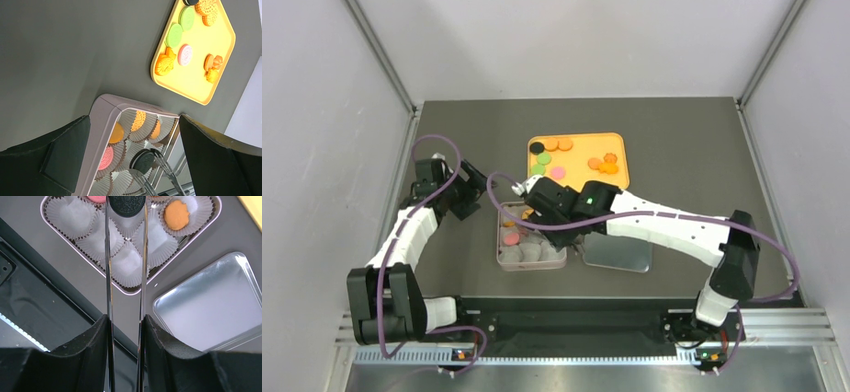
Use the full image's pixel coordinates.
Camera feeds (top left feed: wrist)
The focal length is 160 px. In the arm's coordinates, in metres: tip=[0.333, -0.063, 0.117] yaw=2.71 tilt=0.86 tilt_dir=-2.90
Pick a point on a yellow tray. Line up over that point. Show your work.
Yellow tray: at (204, 44)
Where the gripper would land: (85, 92)
Error right in the picture ≈ 0.310 m
Error up in the picture ≈ 0.050 m
Picture right, in the arm's axes = (cos(yaw), sin(yaw)) = (cos(2.71), sin(2.71)) = (-0.908, 0.418)
Picture up, in the arm's axes = (-sin(yaw), cos(yaw)) = (-0.418, -0.908)
Move = error right · picture right + error up · picture up = 0.310 · (-0.908, 0.418) + 0.050 · (-0.418, -0.908) = (-0.302, 0.084) m
New position = tip + move = (0.333, -0.063) + (-0.302, 0.084) = (0.031, 0.021) m
Length of the move = √((-0.302)² + 0.084²) = 0.313 m
Already lined up (within 0.02 m)? 0.313 ≥ 0.02, so no
